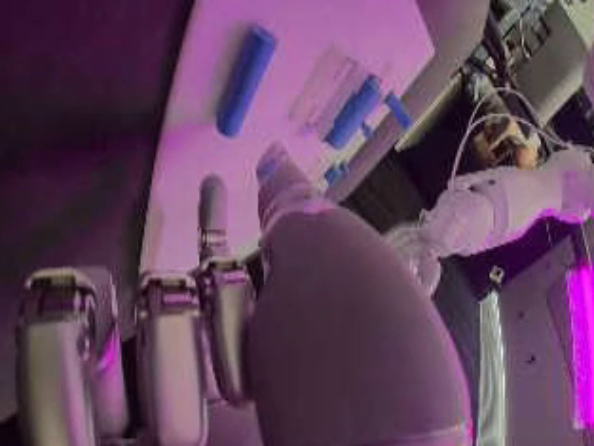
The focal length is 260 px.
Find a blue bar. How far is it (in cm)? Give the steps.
Pixel: (249, 78)
Edges: (222, 134), (265, 29)
Apparent size = sqrt((265 - 222)^2 + (134 - 29)^2) = 113 px
Real size: about 4.9 cm
Depth = focal length * real size / apparent size = 260 * 4.9 / 113 = 11.3 cm
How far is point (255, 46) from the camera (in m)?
0.10
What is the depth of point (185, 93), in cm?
11.3
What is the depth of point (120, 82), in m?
0.09
